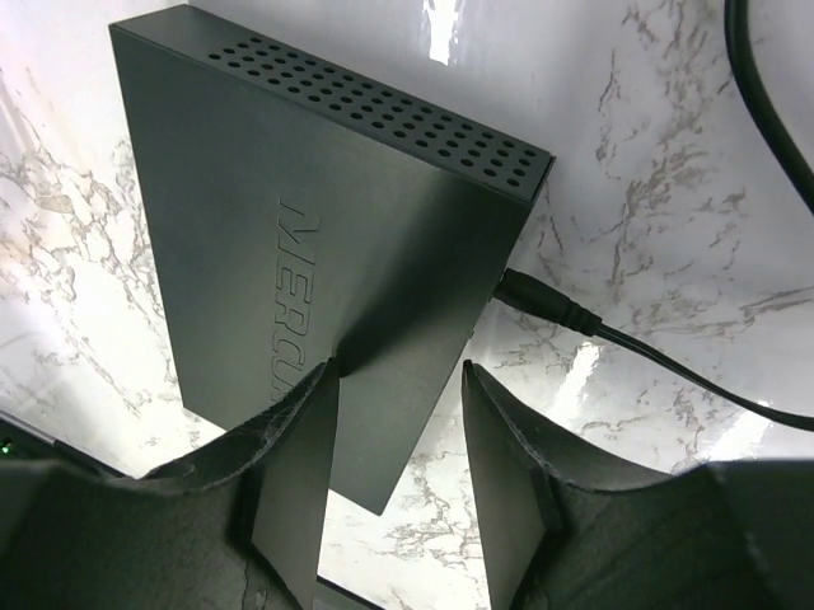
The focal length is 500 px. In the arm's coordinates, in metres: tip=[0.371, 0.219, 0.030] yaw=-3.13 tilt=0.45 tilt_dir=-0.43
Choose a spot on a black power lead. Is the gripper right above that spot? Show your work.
Black power lead: pixel (524, 292)
Spot straight below the gripper: (398, 375)
Offset right in the image ≈ 0.031 m
Offset up in the image ≈ 0.038 m
Image right, in the arm's axes = (cos(yaw), sin(yaw)) = (cos(-3.13), sin(-3.13)) = (-1.000, -0.012)
Image up, in the arm's axes = (-sin(yaw), cos(yaw)) = (0.012, -1.000)
Move = offset right · image right + offset up · image up = 0.031 · (-1.000, -0.012) + 0.038 · (0.012, -1.000) = (-0.031, -0.038) m
New position = tip + move = (0.371, 0.219) + (-0.031, -0.038) = (0.340, 0.181) m
Length of the move = √((-0.031)² + (-0.038)²) = 0.049 m
Lined up (within 0.02 m)? 0.049 ≥ 0.02, so no
